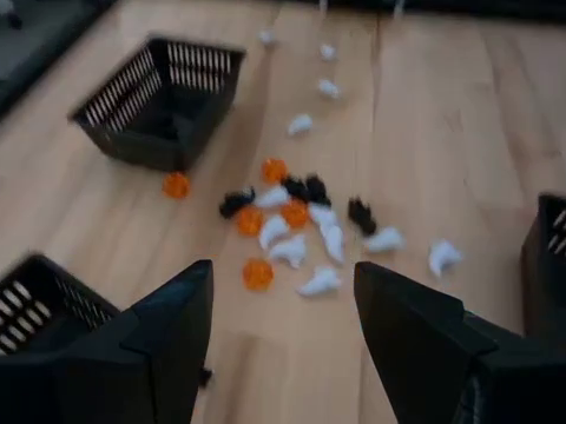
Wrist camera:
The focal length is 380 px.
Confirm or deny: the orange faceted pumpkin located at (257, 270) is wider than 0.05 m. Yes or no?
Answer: No.
